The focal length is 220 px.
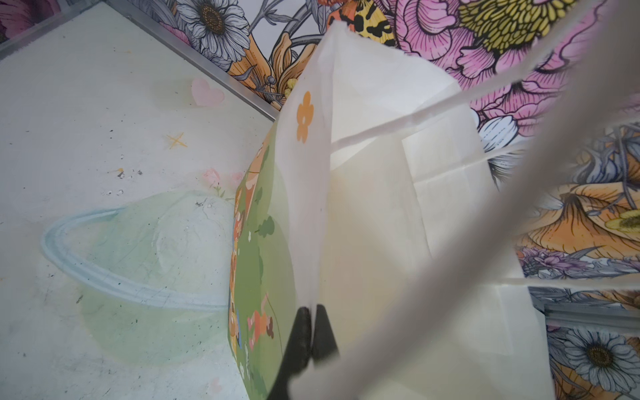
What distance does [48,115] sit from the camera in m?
0.274

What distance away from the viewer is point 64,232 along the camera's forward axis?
24.9cm

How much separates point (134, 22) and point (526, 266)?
908 millimetres

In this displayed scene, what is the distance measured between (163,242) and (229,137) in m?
0.172

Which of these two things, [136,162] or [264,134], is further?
[264,134]

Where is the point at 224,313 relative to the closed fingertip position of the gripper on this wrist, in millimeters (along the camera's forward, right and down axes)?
(194, -111, 94)

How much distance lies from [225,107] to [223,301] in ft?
0.914

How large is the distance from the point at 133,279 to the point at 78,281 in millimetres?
48

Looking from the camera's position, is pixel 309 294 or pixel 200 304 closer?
pixel 309 294

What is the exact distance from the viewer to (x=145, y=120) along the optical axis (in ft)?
1.040

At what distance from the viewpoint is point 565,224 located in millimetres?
381

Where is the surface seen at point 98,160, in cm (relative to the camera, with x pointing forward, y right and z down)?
(28.1, -26.7, -3.8)

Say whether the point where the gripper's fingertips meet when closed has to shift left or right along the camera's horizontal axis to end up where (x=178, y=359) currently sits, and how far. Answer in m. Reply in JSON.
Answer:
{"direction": "left", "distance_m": 0.153}

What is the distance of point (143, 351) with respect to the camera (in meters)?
0.248

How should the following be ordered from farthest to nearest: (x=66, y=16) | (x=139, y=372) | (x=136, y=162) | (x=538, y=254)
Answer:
(x=538, y=254) → (x=66, y=16) → (x=136, y=162) → (x=139, y=372)

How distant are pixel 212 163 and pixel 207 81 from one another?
0.454 ft

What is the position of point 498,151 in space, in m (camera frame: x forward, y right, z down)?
(0.319, 0.266, -0.055)

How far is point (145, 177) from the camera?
0.297 metres

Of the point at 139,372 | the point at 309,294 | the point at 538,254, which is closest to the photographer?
the point at 309,294

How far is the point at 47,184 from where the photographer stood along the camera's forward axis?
0.255 m

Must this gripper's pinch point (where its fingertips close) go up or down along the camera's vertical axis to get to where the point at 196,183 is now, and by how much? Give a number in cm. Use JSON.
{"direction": "up", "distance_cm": 6.3}

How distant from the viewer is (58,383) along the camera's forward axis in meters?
0.216

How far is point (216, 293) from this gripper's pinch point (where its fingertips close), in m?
0.244

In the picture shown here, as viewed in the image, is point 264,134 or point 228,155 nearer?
point 228,155

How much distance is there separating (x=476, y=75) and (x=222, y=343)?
43.1cm

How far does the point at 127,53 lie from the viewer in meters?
0.334

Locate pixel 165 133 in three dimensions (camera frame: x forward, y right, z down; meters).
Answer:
(0.323, -0.210, -0.080)
